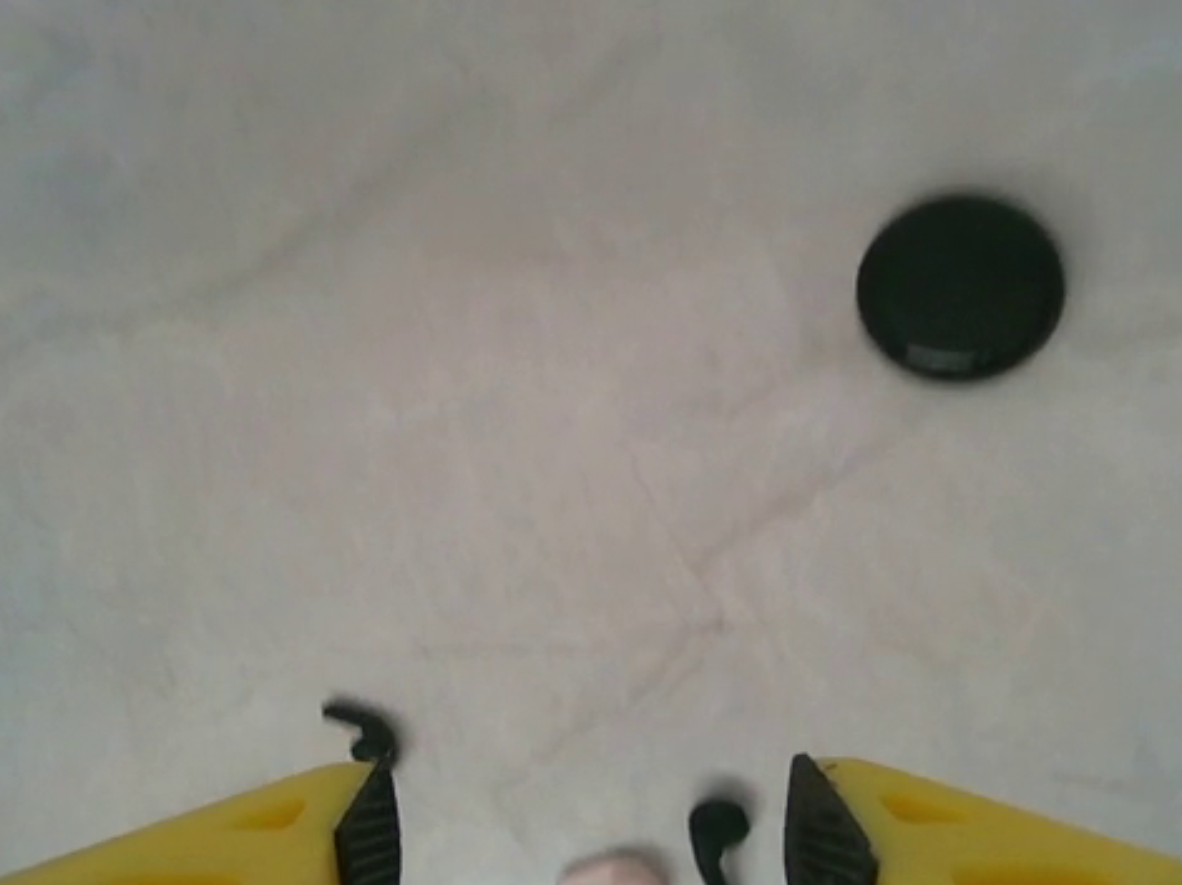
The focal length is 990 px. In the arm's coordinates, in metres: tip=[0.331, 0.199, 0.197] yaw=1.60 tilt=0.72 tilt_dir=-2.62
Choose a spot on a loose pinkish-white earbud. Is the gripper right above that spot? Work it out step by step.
Loose pinkish-white earbud: at (614, 878)
Spot straight below the gripper: (859, 674)
Offset right in the picture ≈ -0.071 m
Offset up in the picture ≈ -0.058 m
Picture right, in the arm's axes = (cos(yaw), sin(yaw)) = (cos(1.60), sin(1.60)) = (-0.029, 1.000)
Picture up, in the arm's axes = (-sin(yaw), cos(yaw)) = (-1.000, -0.029)
Move = offset right × picture right + offset up × picture up = -0.071 × (-0.029, 1.000) + (-0.058) × (-1.000, -0.029) = (0.060, -0.069) m
Target = tip + move = (0.331, 0.199) + (0.060, -0.069) = (0.391, 0.130) m
Length of the move = √(0.060² + (-0.069)²) = 0.091 m
Lined up (within 0.02 m)? 0.091 ≥ 0.02, so no
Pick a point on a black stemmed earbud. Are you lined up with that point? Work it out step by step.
Black stemmed earbud: at (360, 722)
Spot straight below the gripper: (859, 674)
Offset right in the picture ≈ -0.156 m
Offset up in the picture ≈ -0.017 m
Picture right, in the arm's axes = (cos(yaw), sin(yaw)) = (cos(1.60), sin(1.60)) = (-0.029, 1.000)
Picture up, in the arm's axes = (-sin(yaw), cos(yaw)) = (-1.000, -0.029)
Move = offset right × picture right + offset up × picture up = -0.156 × (-0.029, 1.000) + (-0.017) × (-1.000, -0.029) = (0.022, -0.156) m
Target = tip + move = (0.331, 0.199) + (0.022, -0.156) = (0.353, 0.043) m
Length of the move = √(0.022² + (-0.156)²) = 0.158 m
Lined up (within 0.02 m)? 0.158 ≥ 0.02, so no
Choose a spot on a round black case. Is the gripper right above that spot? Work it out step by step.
Round black case: at (959, 287)
Spot straight below the gripper: (859, 674)
Offset right in the picture ≈ 0.033 m
Offset up in the picture ≈ 0.093 m
Picture right, in the arm's axes = (cos(yaw), sin(yaw)) = (cos(1.60), sin(1.60)) = (-0.029, 1.000)
Picture up, in the arm's axes = (-sin(yaw), cos(yaw)) = (-1.000, -0.029)
Move = offset right × picture right + offset up × picture up = 0.033 × (-0.029, 1.000) + 0.093 × (-1.000, -0.029) = (-0.094, 0.030) m
Target = tip + move = (0.331, 0.199) + (-0.094, 0.030) = (0.237, 0.229) m
Length of the move = √((-0.094)² + 0.030²) = 0.099 m
Lined up (within 0.02 m)? 0.099 ≥ 0.02, so no
